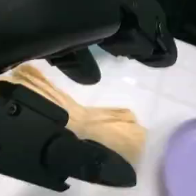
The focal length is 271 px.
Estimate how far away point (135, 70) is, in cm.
45.6
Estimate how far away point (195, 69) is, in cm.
50.9
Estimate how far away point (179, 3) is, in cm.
76.1
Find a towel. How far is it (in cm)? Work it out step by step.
Location: (104, 129)
Edge pixels: (11, 77), (145, 144)
Span in pixels = sqrt((145 - 11)**2 + (144 - 77)**2) = 150 px
Real span ~ 20.5 cm
Depth = focal length * real span / span in pixels = 271 * 20.5 / 150 = 37.0 cm
